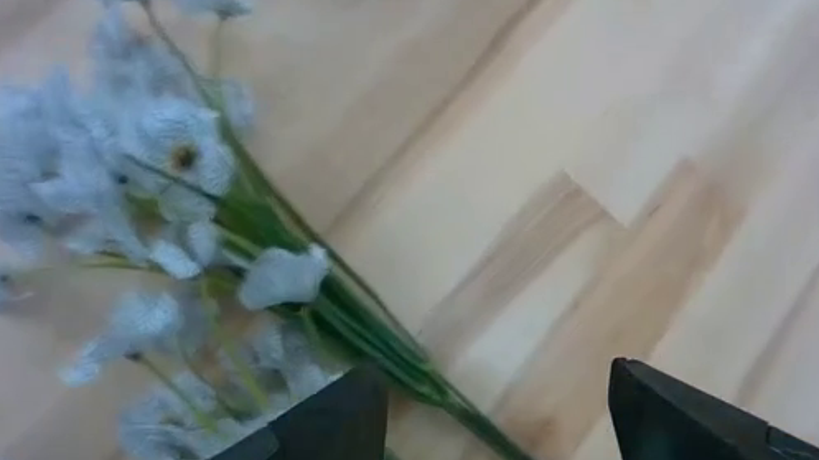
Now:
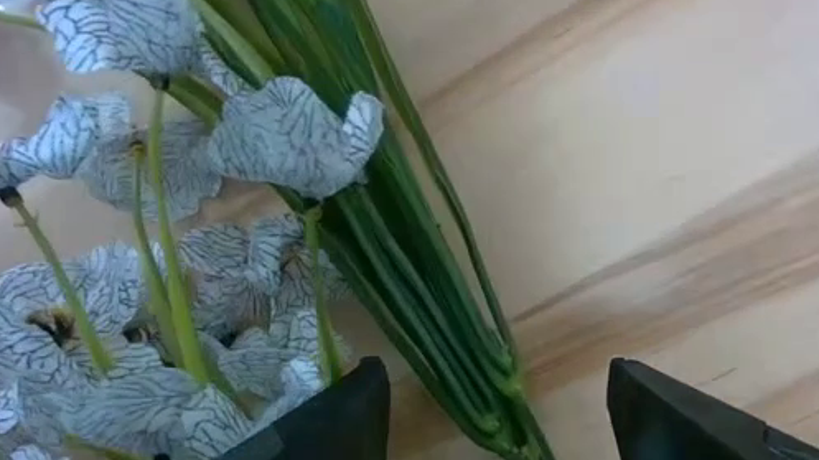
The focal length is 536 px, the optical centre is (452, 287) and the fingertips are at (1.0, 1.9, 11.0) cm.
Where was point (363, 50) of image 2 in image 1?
[293, 225]
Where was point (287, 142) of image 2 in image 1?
[285, 276]
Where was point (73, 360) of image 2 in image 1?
[188, 437]
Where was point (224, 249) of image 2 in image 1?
[243, 350]
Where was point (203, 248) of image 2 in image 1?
[231, 357]
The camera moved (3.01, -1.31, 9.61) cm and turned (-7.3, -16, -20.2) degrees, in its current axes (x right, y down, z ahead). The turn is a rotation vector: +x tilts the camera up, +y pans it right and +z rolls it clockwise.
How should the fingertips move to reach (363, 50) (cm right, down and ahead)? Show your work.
In image 1: (293, 225)
Lens distortion: small
Without the rotation = (293, 225) rotated by (7.3, 16, 20.2) degrees = (485, 134)
Disparity in x = 485 − 363 = 122 px
Pixels from centre = 485 − 452 = 33 px
Depth = (focal length × move right − pixels from centre × move ahead) ÷ disparity = (536 × 3.01 − 33 × 9.61) ÷ 122 = (1613.36 − 317.13) ÷ 122 = 1296.23 ÷ 122 = 10.6 cm
Right of the camera = (x − centre x) × depth ÷ focal length = (363 − 452) × 10.6 ÷ 536 = -1.8 cm
Down from the camera = (y − centre y) × depth ÷ focal length = (50 − 287) × 10.6 ÷ 536 = -4.7 cm
From the fingertips = (right, down, depth) − fingertips = (-1.8, -4.7, 10.6) − (1.0, 1.9, 11.0) = (-2.8, -6.6, -0.4) cm
Would the fingertips close on that exact spot? no
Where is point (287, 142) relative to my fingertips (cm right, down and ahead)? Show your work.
In image 1: (285, 276)
Lens distortion: small
Without the rotation = (285, 276) rotated by (7.3, 16, 20.2) degrees = (461, 180)
Disparity in x = 461 − 287 = 174 px
Pixels from centre = 461 − 452 = 9 px
Depth = (focal length × move right − pixels from centre × move ahead) ÷ disparity = (536 × 3.01 − 9 × 9.61) ÷ 174 = (1613.36 − 86.49) ÷ 174 = 1526.87 ÷ 174 = 8.8 cm
Right of the camera = (x − centre x) × depth ÷ focal length = (287 − 452) × 8.8 ÷ 536 = -2.7 cm
Down from the camera = (y − centre y) × depth ÷ focal length = (142 − 287) × 8.8 ÷ 536 = -2.4 cm
From the fingertips = (right, down, depth) − fingertips = (-2.7, -2.4, 8.8) − (1.0, 1.9, 11.0) = (-3.7, -4.3, -2.2) cm
Would the fingertips close on that exact spot? no
